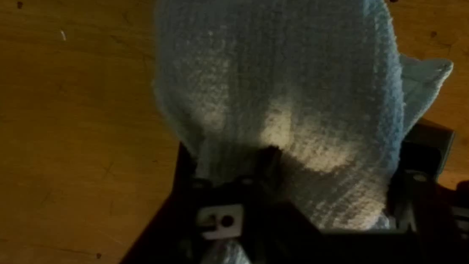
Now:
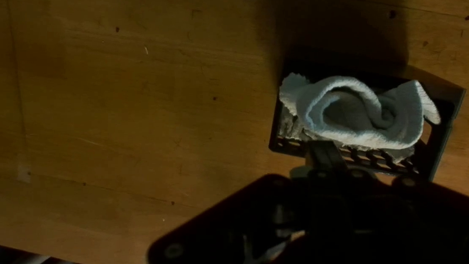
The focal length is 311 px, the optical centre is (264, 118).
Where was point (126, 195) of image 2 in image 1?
[28, 248]
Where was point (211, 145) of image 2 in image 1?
[156, 171]
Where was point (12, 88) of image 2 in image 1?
out of view
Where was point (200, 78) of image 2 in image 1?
[142, 76]
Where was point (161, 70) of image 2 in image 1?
[85, 64]
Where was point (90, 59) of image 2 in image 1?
out of view
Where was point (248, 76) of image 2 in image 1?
hidden
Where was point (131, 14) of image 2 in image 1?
out of view
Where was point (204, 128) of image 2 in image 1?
[146, 147]
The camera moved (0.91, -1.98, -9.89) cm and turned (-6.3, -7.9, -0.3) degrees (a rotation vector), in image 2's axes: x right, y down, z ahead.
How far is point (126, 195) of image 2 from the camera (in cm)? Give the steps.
Same point in image 1: (28, 248)
Lens distortion: small
Without the rotation = (28, 248) rotated by (6.3, 7.9, 0.3) degrees = (96, 199)
Parallax in x = 96 − 126 = -30 px
Pixels from centre = 96 − 264 = -168 px
Depth = (focal length × move right − pixels from centre × move ahead) ÷ parallax = (311 × 0.91 − (-168) × (-9.89)) ÷ (-30) = (283.01 − 1661.52) ÷ (-30) = -1378.51 ÷ (-30) = 46.0 cm
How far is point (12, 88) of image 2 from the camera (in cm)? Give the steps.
Same point in image 1: out of view, so can't triangulate
Depth ≈ 42.2 cm
